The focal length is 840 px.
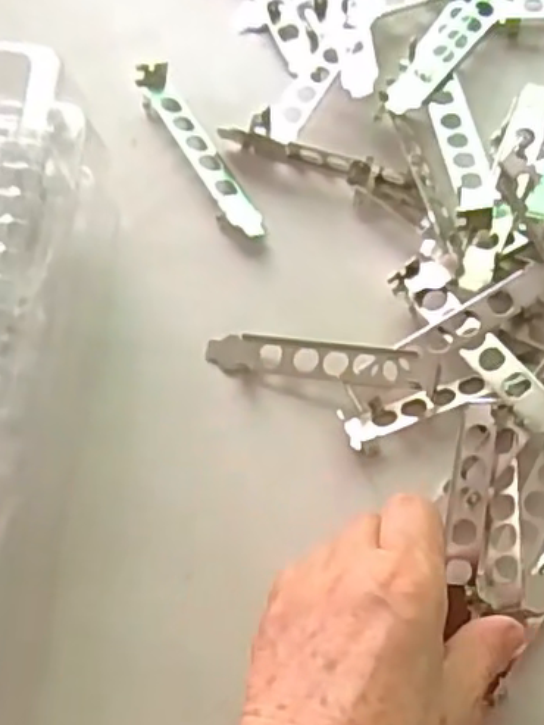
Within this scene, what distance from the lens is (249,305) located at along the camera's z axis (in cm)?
45.4

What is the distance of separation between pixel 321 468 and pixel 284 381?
0.049 metres

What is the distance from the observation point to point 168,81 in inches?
20.51

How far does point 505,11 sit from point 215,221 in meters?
0.204

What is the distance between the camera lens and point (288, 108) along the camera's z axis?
48.2 centimetres

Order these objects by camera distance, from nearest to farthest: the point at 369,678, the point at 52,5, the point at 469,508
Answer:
the point at 369,678, the point at 469,508, the point at 52,5

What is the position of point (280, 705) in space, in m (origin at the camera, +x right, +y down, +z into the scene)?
(0.002, 0.117, 0.272)

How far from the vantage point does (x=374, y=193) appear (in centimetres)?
46.9

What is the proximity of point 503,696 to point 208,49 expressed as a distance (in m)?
0.396

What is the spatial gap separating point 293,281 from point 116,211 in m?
0.105

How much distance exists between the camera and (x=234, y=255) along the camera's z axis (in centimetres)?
46.8

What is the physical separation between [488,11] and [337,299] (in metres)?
0.194

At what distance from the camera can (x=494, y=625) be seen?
12.71 inches

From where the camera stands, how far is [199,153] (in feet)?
1.619

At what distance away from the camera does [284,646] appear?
291mm

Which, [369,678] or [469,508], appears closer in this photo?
[369,678]

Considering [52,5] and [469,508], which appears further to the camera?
[52,5]

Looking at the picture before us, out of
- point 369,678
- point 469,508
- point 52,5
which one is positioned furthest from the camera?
point 52,5

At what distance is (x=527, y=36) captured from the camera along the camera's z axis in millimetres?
507

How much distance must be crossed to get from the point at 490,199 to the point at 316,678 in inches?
10.17

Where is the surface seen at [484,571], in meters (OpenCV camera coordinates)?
(0.095, 0.093, 0.357)

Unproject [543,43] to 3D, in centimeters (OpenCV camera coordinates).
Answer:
(15.7, -17.9, 50.3)
